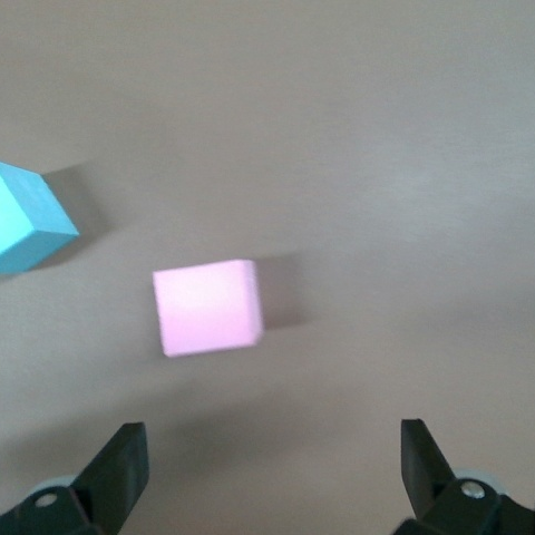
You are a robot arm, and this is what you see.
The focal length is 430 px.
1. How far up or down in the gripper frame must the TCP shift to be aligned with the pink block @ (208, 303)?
You'd move 2.1 cm up.
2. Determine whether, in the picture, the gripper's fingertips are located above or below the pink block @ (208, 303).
The gripper's fingertips appear below the pink block @ (208, 303) in the picture.
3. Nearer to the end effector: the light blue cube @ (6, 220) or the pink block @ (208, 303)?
The pink block is nearer.
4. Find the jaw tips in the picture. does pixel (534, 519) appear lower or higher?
Pixel (534, 519) is lower in the picture.
